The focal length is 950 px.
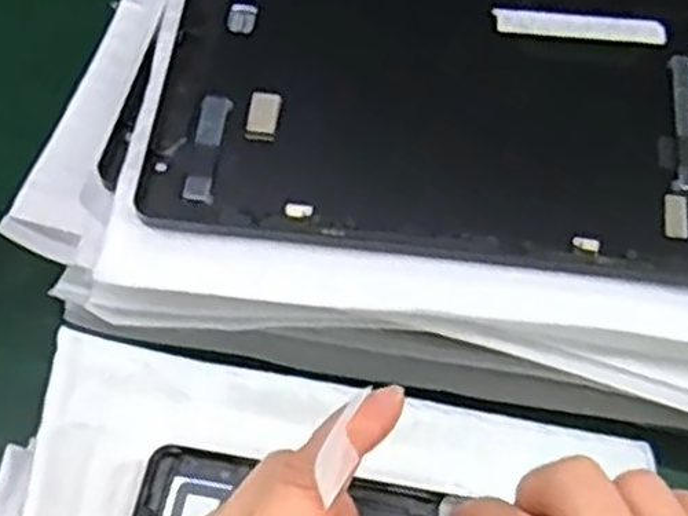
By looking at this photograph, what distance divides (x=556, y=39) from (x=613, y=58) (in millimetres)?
22

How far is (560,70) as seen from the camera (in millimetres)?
345

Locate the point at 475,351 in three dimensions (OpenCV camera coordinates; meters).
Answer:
(0.043, 0.031, 0.309)

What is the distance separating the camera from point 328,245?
1.014 ft

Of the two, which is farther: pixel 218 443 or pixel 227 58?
pixel 227 58

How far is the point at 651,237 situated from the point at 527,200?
1.65 inches

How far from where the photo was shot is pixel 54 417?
295 mm

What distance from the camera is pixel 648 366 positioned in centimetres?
29.9

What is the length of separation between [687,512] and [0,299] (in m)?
0.265

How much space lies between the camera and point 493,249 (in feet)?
1.001

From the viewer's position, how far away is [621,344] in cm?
29.6

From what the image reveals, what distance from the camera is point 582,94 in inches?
13.34

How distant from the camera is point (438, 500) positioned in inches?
11.65

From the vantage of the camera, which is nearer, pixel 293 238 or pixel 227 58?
pixel 293 238

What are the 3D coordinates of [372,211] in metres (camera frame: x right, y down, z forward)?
(0.009, -0.015, 0.313)

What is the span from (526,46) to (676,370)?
0.130m

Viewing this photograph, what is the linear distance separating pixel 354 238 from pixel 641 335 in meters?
0.096

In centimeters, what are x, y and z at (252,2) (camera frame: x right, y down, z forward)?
(-3.3, -9.2, 35.8)

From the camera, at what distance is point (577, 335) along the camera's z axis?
29.6 cm

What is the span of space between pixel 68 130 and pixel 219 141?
0.200ft
